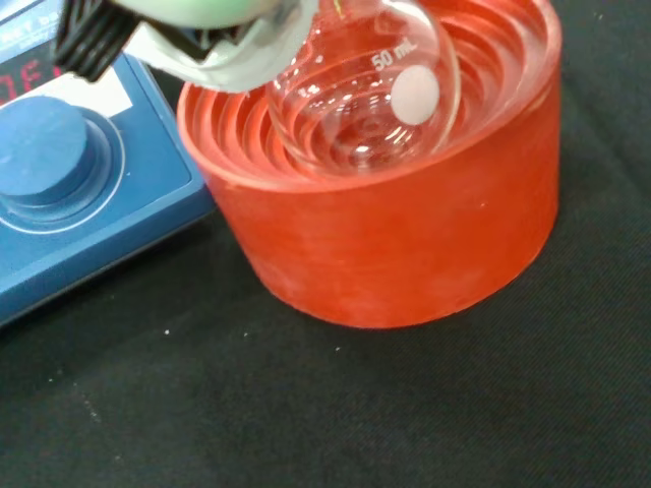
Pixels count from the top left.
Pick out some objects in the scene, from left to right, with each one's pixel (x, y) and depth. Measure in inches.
- clear glass flask: [373, 85]; 5.8 in
- red flask stand: [435, 236]; 5.3 in

